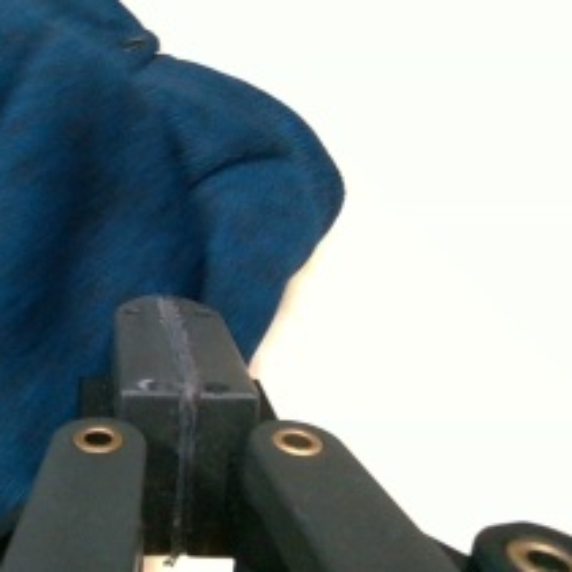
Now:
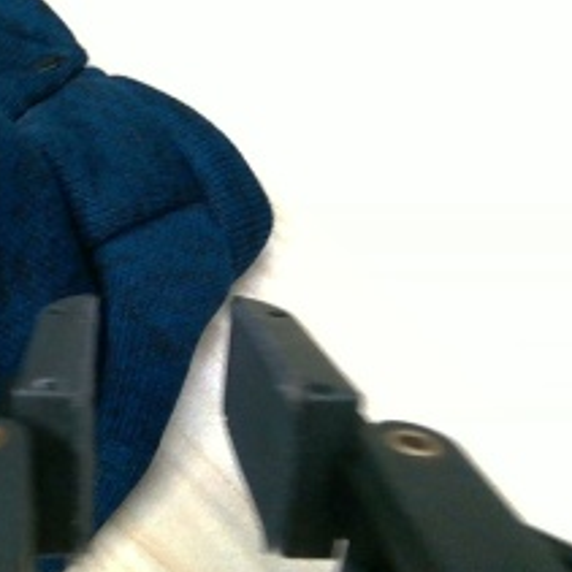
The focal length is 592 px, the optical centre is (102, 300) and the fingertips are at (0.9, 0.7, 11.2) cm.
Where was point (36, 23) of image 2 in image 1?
[109, 13]
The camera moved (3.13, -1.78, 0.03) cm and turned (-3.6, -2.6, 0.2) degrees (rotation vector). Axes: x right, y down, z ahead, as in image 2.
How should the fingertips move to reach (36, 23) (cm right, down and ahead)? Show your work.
Same point in image 1: (109, 13)
Lens distortion: small
With the camera's turn undone = (109, 13) rotated by (3.6, 2.6, -0.2) degrees = (135, -35)
Disparity in x = 135 - 36 = 99 px
Pixels from centre = 135 - 102 = 33 px
Depth = (focal length * move right - pixels from centre * move ahead) / disparity = (592 * 3.13 - 33 * 0.03) / 99 = (1852.96 - 0.99) / 99 = 1851.97 / 99 = 18.7 cm
Right of the camera = (x - centre x) * depth / focal length = (36 - 102) * 18.7 / 592 = -2.1 cm
Down from the camera = (y - centre y) * depth / focal length = (23 - 300) * 18.7 / 592 = -8.7 cm
Offset = (right, down, depth) - fingertips = (-2.1, -8.7, 18.7) - (0.9, 0.7, 11.2) = (-3.0, -9.4, 7.5) cm
Is that point where the fingertips would close? no
